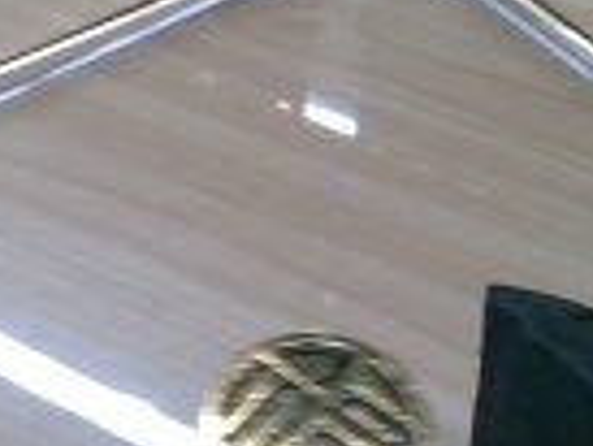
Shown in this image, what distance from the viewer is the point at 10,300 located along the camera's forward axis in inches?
7.19

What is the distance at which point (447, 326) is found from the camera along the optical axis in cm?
18.9

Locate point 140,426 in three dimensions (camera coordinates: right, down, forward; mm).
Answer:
(-28, 37, 168)

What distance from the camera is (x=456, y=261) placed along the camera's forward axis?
20.0 centimetres

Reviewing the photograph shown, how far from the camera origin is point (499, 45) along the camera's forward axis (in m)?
0.247

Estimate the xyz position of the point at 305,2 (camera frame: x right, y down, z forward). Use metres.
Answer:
(0.001, -0.057, 0.252)

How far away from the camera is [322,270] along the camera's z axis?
195 mm

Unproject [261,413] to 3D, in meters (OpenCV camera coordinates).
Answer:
(-0.005, 0.029, 0.141)

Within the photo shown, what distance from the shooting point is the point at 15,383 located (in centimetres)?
17.0

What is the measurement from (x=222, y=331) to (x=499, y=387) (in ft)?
0.325

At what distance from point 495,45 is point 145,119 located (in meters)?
0.089

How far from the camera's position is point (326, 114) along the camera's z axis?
225mm

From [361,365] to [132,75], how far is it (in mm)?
113

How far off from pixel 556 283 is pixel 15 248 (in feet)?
0.361

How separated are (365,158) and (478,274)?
0.038 meters

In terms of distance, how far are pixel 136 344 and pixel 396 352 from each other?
0.050 meters

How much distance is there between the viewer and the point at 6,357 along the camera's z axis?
0.174 m

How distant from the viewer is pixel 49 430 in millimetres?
165
